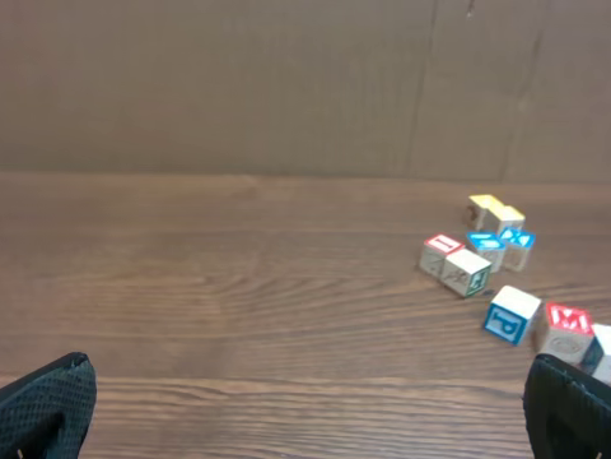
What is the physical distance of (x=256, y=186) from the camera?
0.58 m

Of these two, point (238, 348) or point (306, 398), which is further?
point (238, 348)

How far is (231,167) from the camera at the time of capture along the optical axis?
62.3 cm

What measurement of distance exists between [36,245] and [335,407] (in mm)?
360

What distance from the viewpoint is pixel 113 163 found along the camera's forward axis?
62.5cm

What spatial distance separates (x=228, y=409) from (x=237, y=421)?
0.036 ft

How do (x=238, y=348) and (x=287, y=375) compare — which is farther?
(x=238, y=348)

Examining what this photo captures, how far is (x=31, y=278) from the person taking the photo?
1.272 feet

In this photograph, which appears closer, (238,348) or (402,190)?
(238,348)

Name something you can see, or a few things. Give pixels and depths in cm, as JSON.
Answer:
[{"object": "cardboard wall", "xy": [213, 77], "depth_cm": 55.8}]

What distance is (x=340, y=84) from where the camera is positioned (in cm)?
55.9

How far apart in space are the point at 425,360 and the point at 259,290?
157 millimetres

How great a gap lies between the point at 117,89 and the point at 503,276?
541 mm

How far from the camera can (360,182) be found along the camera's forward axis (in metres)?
0.60

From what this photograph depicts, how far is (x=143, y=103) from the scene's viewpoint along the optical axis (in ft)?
1.90

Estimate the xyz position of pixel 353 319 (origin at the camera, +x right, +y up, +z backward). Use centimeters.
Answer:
(4.1, -7.6, -35.2)

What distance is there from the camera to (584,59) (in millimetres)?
545

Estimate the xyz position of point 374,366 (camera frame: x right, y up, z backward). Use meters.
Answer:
(0.052, -0.102, -0.309)
